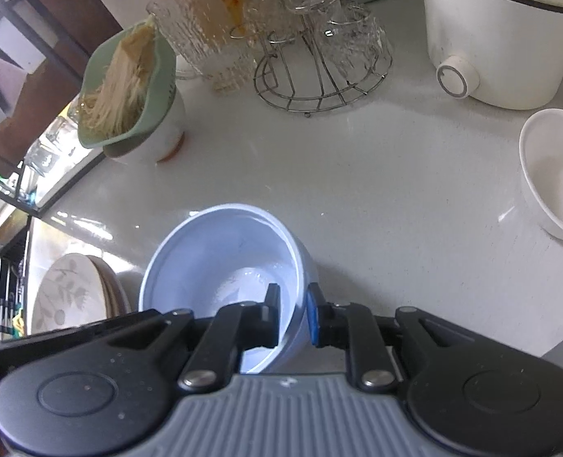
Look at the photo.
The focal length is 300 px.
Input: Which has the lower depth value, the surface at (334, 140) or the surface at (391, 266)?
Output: the surface at (391, 266)
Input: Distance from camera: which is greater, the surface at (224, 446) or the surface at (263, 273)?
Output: the surface at (263, 273)
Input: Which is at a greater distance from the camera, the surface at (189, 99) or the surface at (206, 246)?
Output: the surface at (189, 99)
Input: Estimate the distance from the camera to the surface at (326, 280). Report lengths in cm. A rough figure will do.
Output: 24 centimeters
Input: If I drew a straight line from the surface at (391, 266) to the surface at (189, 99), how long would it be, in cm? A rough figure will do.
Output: 36 centimeters
